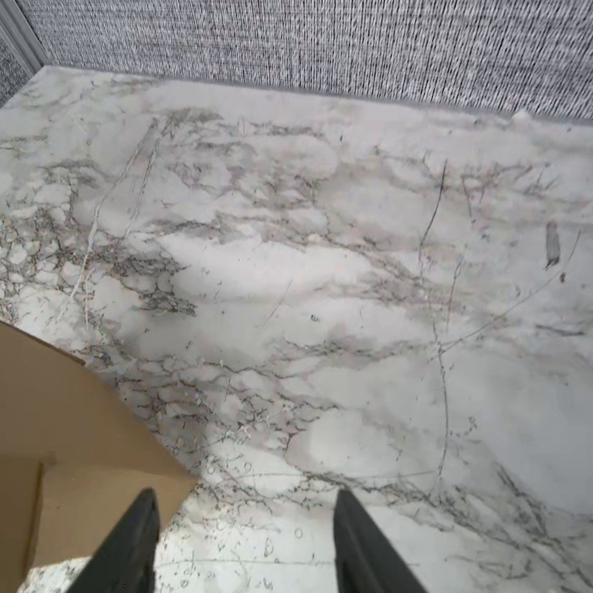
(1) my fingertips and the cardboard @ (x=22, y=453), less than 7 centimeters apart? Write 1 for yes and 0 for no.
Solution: 0
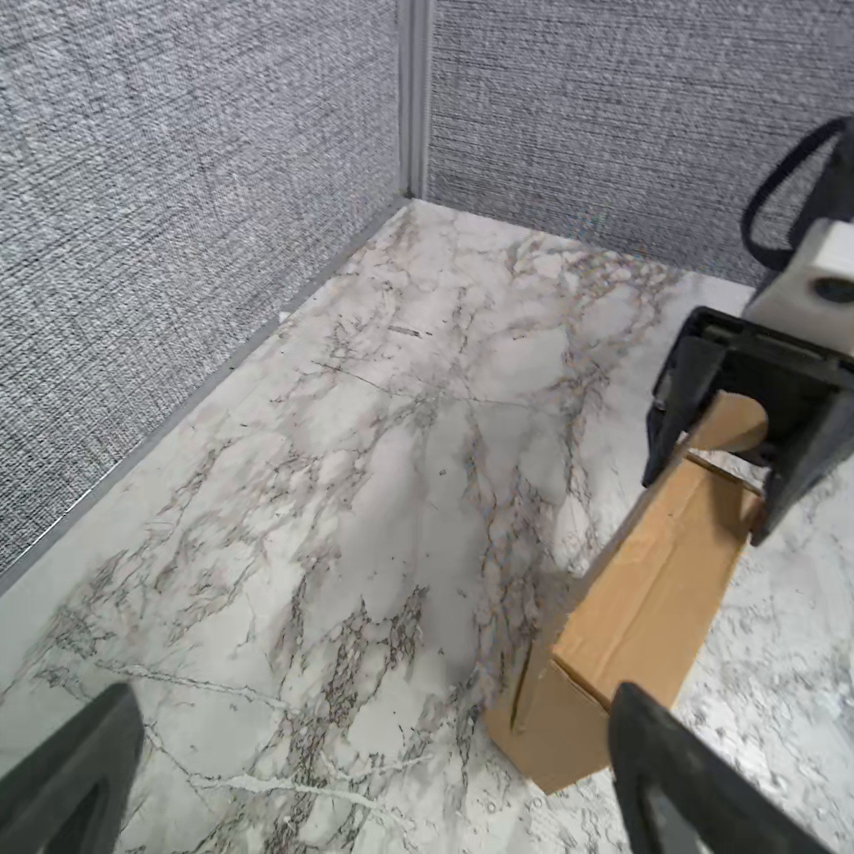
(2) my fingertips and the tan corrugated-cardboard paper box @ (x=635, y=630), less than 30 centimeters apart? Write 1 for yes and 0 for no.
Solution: 1
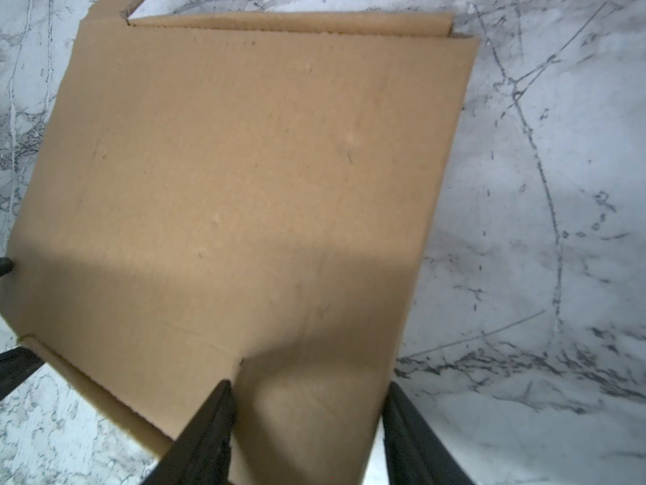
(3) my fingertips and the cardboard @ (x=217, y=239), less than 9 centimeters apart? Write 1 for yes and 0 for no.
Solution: 1
